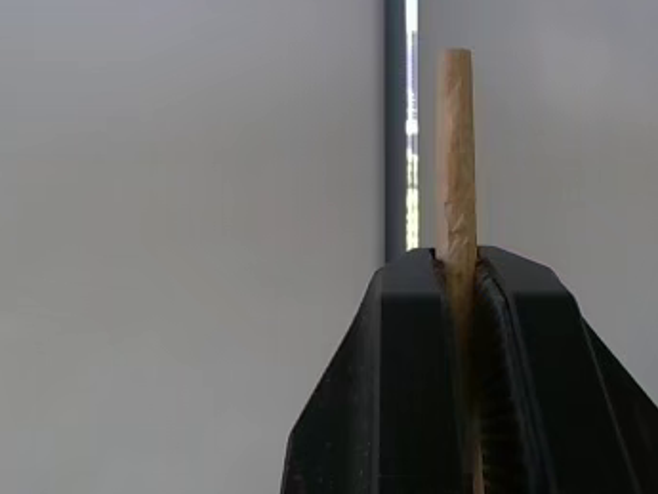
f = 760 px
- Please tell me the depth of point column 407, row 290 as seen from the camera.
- 0.076 meters.
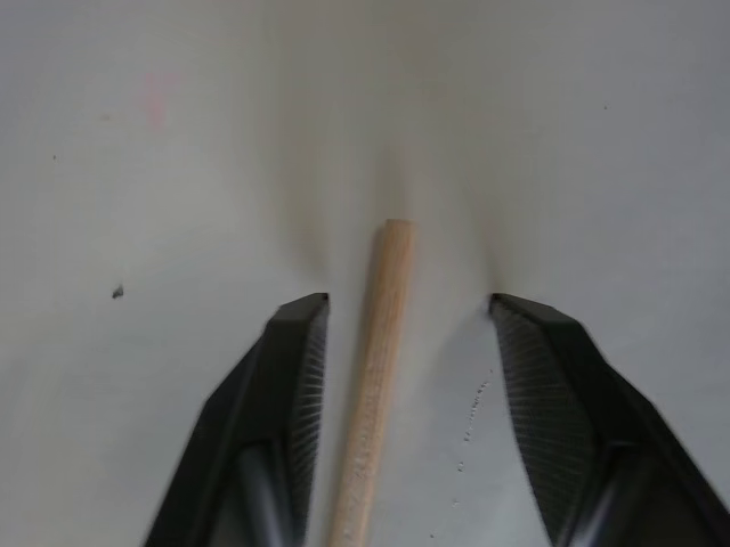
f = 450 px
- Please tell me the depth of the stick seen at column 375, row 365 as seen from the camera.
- 0.100 meters.
